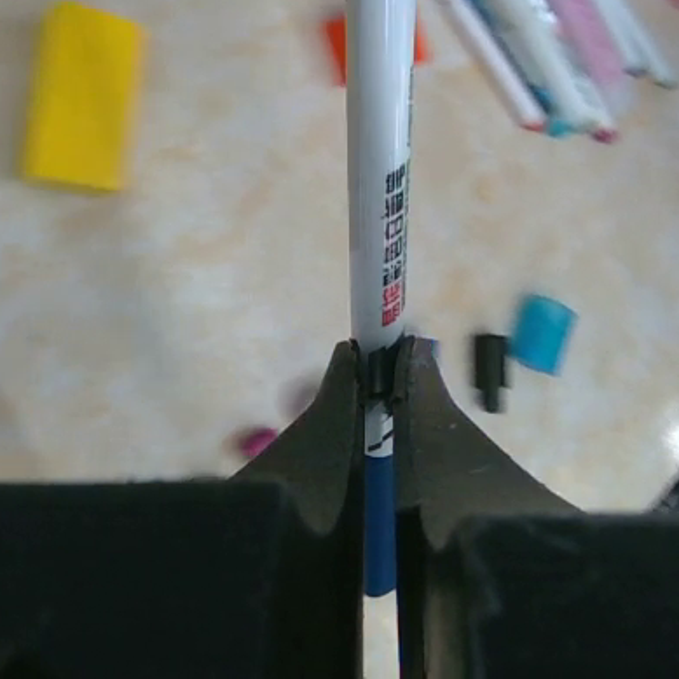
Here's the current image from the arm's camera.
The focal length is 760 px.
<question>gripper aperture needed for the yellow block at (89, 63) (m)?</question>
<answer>roughly 0.026 meters</answer>
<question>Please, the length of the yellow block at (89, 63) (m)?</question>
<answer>roughly 0.050 meters</answer>
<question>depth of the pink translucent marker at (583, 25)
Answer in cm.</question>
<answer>roughly 36.0 centimeters</answer>
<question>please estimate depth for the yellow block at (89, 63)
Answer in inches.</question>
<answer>roughly 8.3 inches</answer>
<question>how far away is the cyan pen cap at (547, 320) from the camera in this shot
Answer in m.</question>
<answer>roughly 0.345 meters</answer>
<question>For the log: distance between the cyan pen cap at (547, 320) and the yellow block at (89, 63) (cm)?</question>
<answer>roughly 22.2 centimeters</answer>
